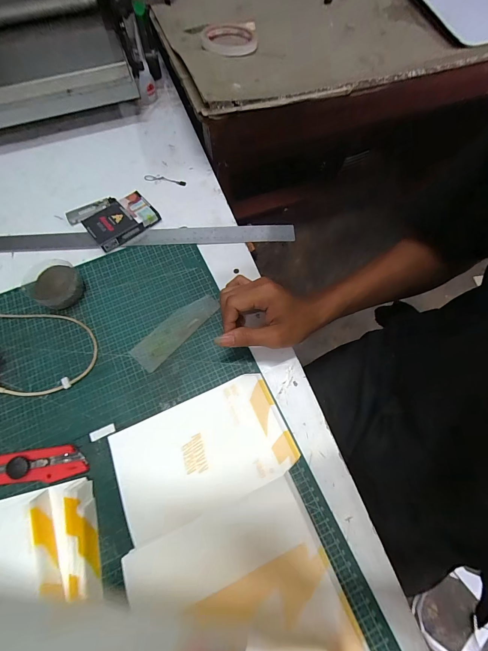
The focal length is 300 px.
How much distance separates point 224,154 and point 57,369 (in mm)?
441

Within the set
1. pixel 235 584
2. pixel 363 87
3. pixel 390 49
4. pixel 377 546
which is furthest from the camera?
pixel 390 49

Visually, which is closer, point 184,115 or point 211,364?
point 211,364

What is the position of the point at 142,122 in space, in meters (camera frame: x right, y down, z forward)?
(-0.194, -0.387, 0.567)

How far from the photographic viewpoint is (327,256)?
1.277 m

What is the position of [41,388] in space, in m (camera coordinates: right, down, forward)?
(-0.246, 0.076, 0.361)

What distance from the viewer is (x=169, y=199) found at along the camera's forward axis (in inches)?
19.05

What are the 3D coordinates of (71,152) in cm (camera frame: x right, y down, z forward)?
(-29.7, -29.7, 51.2)

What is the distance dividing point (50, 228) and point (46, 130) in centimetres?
25.0

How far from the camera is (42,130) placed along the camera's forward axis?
0.567m

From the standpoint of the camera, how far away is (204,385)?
14.01 inches

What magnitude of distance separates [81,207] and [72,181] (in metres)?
0.063

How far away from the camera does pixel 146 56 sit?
563 millimetres

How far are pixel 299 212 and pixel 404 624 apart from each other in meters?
1.184

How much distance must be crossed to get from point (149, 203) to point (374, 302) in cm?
37.0

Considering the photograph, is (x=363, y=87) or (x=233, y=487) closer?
(x=233, y=487)

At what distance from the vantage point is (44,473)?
0.316 m

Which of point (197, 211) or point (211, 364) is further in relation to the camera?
point (197, 211)

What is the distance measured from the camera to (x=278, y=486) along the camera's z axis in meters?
0.304

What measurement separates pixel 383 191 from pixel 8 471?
1423 millimetres

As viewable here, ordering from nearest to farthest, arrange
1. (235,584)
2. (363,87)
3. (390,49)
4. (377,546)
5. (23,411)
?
(235,584) → (377,546) → (23,411) → (363,87) → (390,49)

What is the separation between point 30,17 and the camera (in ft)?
2.013

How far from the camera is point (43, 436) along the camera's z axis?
0.337 metres
